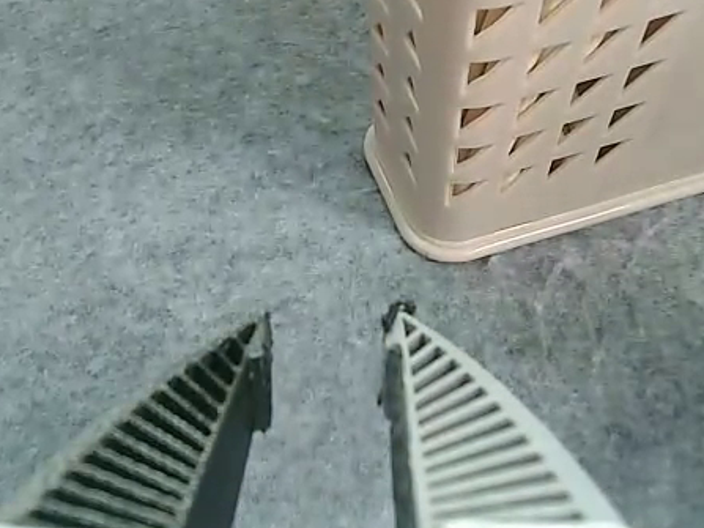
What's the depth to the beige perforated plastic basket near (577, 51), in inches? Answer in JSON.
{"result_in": 7.1}
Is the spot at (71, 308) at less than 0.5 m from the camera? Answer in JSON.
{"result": true}
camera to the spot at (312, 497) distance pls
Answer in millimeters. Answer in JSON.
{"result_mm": 200}
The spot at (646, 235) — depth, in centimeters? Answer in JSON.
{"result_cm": 24.5}
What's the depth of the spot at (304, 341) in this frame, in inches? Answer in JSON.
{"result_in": 8.9}
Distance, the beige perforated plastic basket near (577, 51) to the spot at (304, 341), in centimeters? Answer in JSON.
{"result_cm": 11.5}
